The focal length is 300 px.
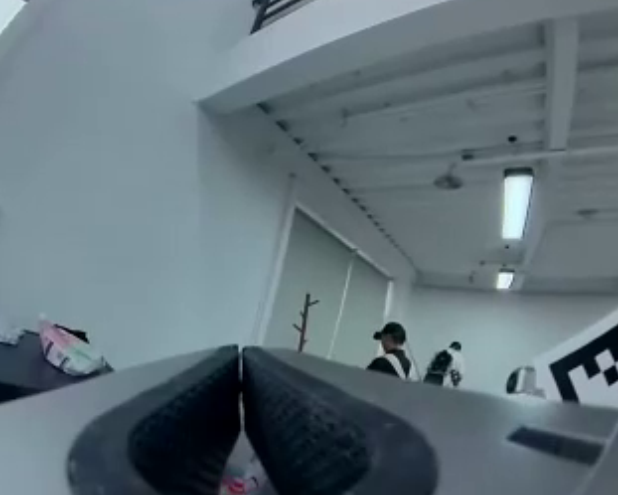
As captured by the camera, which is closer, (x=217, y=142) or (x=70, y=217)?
(x=70, y=217)

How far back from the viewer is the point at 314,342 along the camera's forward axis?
3.906 m

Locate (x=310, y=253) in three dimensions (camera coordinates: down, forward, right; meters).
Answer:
(0.073, 3.603, 0.026)

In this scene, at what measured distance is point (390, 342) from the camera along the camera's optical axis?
297.5cm

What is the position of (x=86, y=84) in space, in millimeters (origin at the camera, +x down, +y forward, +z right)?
(-937, 1264, -1278)

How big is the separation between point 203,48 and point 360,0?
135.8 cm

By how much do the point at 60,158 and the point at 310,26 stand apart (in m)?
1.615

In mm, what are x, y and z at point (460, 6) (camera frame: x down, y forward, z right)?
(-969, 1006, 701)

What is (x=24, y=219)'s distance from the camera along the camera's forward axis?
3.618 feet

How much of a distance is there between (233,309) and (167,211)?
1.027 meters

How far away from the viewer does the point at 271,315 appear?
3.065 m

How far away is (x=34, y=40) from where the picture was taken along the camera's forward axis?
948mm

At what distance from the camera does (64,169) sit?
49.21 inches

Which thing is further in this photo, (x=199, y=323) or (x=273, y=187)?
(x=273, y=187)

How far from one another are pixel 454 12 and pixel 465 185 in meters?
2.326

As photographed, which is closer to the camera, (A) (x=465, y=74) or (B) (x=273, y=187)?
(A) (x=465, y=74)

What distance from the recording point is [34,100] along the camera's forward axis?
103.8 cm

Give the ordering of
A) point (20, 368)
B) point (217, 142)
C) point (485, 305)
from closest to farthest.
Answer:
point (20, 368) → point (217, 142) → point (485, 305)

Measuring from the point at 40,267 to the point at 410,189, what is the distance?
3501 millimetres

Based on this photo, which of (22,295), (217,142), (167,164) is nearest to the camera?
(22,295)

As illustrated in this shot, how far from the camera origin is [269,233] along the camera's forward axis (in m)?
2.783

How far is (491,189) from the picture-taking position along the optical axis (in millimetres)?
3078

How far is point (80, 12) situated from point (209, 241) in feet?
6.061
